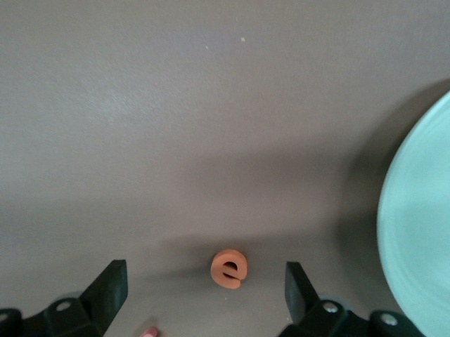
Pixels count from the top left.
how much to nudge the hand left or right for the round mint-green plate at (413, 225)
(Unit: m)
Right by 0.134 meters
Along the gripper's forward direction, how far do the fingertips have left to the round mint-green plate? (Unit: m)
Approx. 0.016 meters
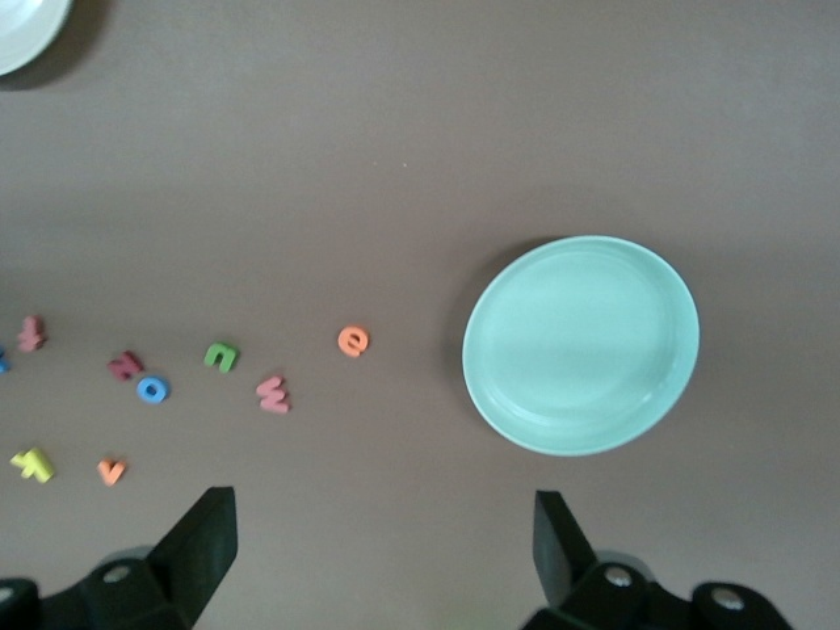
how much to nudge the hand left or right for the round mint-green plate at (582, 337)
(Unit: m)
Right by 0.152 meters
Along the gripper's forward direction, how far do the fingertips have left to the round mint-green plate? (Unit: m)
Approx. 0.281 meters
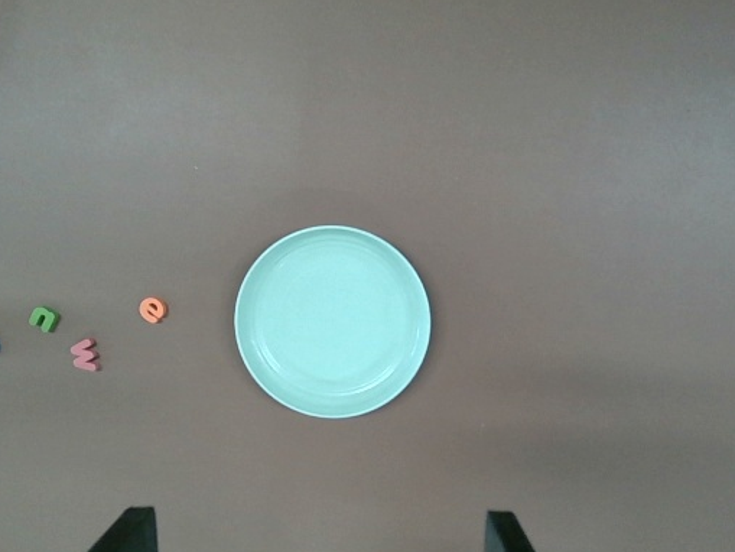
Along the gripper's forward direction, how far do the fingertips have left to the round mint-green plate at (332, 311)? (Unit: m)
Approx. 0.426 meters
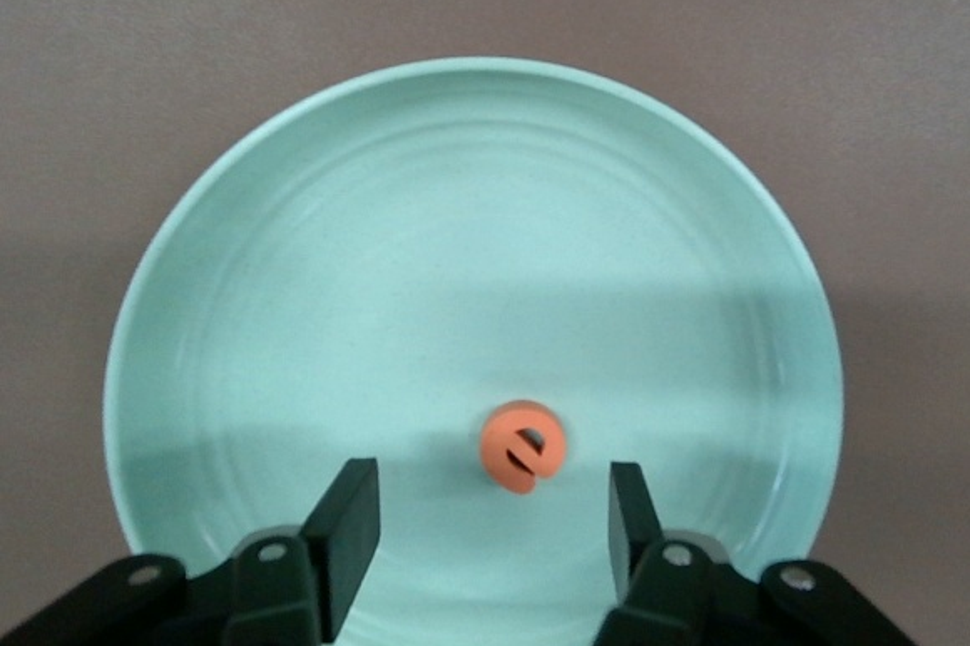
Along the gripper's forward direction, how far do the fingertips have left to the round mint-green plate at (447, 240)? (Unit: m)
Approx. 0.030 meters
